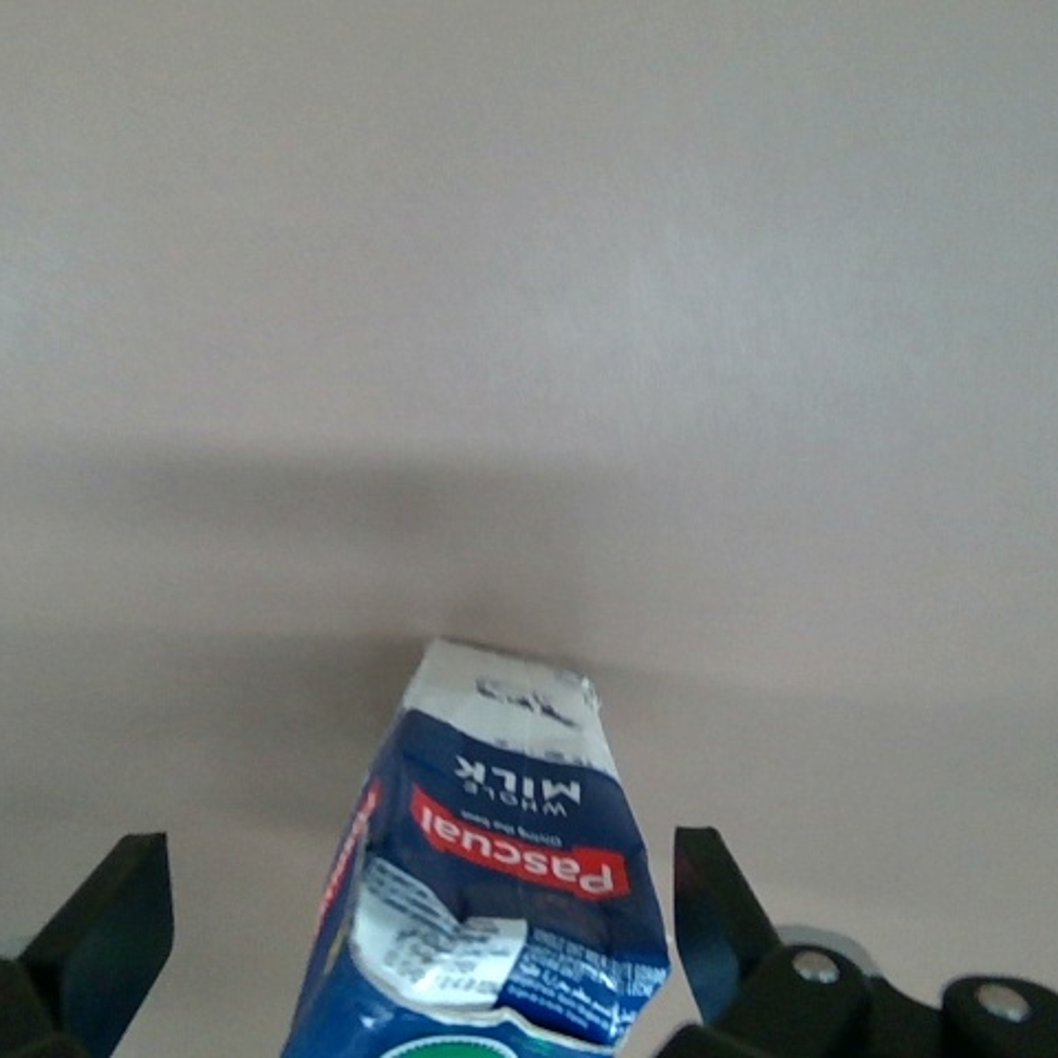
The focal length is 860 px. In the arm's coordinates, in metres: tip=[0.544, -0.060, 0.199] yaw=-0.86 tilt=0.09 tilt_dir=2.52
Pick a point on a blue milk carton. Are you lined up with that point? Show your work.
Blue milk carton: pixel (490, 926)
Going straight down, the gripper lands at: (493, 607)
Gap right in the image ≈ 0.013 m
Gap up in the image ≈ -0.016 m
Image right, in the arm's axes = (cos(yaw), sin(yaw)) = (cos(-0.86), sin(-0.86)) = (0.652, -0.758)
Image up, in the arm's axes = (-sin(yaw), cos(yaw)) = (0.758, 0.652)
Move = gap right * image right + gap up * image up = 0.013 * (0.652, -0.758) + (-0.016) * (0.758, 0.652) = (-0.004, -0.020) m
Target = tip + move = (0.544, -0.060) + (-0.004, -0.020) = (0.540, -0.080) m
Length of the move = sqrt((-0.004)^2 + (-0.020)^2) = 0.02040 m
Lined up (within 0.02 m)? 0.02040 >= 0.02, so no
